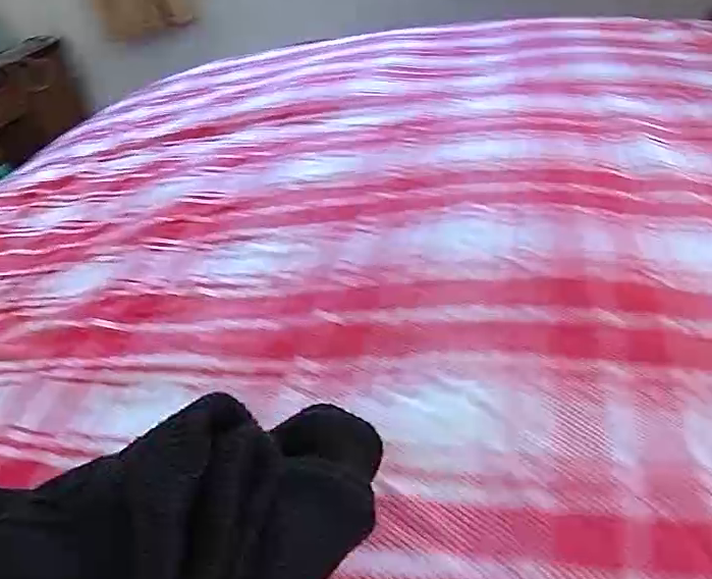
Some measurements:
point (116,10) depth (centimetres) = 216
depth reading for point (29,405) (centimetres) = 35
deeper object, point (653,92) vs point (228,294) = point (653,92)
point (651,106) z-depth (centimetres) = 63
